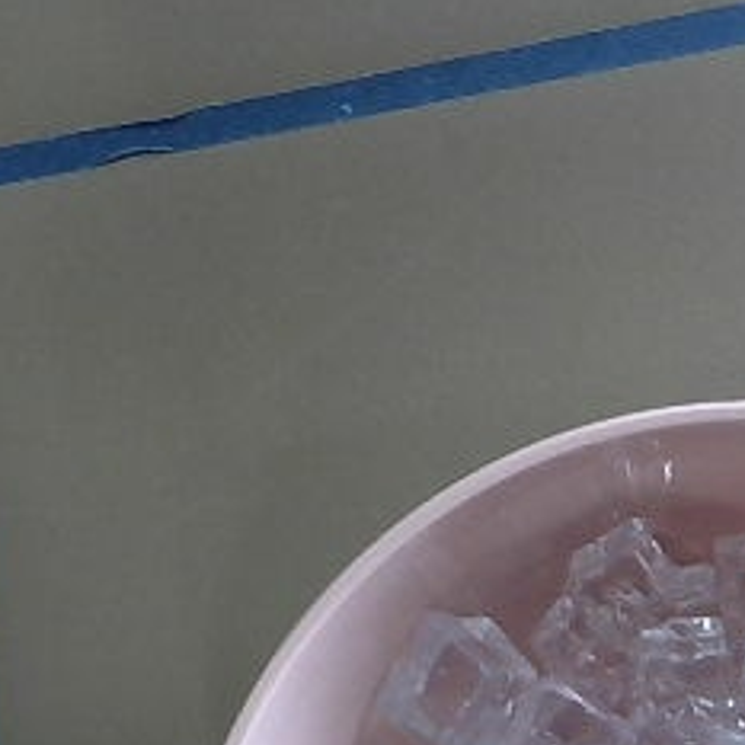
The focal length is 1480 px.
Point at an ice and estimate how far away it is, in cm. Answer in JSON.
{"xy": [462, 673], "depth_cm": 31.1}
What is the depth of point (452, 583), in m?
0.29
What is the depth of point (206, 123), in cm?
37.6
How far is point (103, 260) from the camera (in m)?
0.38
